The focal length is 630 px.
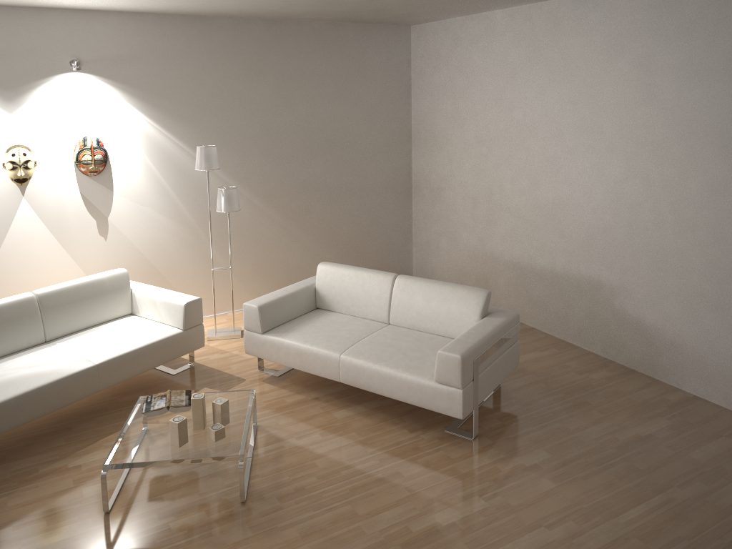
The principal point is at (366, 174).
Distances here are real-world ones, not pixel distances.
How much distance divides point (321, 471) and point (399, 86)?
426 centimetres

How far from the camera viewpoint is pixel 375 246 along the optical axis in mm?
6828

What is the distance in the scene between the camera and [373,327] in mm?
4507

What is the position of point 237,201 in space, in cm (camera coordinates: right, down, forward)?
(-109, 23, 531)

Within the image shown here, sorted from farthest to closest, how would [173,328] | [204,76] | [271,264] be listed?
[271,264]
[204,76]
[173,328]

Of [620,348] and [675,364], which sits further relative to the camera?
[620,348]

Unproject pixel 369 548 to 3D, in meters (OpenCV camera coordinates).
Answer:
(0.02, 1.71, 2.86)

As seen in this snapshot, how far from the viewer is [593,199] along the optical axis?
15.9ft

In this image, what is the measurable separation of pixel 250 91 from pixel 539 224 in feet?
9.54

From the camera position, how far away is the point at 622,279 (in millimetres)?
4684

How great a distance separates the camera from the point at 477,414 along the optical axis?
12.4ft

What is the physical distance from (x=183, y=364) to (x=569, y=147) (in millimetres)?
3503

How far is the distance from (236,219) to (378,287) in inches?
76.3

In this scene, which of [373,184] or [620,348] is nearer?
[620,348]

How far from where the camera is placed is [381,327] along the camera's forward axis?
4526 millimetres

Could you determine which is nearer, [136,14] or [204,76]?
[136,14]

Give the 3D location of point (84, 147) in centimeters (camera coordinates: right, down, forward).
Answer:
(-234, -22, 521)

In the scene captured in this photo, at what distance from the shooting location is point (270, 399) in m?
4.30

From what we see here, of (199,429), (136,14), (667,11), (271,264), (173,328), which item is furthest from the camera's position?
(271,264)

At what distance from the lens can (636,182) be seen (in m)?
4.52

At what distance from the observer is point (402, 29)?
6726 mm

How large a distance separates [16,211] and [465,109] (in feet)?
13.3

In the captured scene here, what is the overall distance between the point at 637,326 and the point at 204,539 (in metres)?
3.28
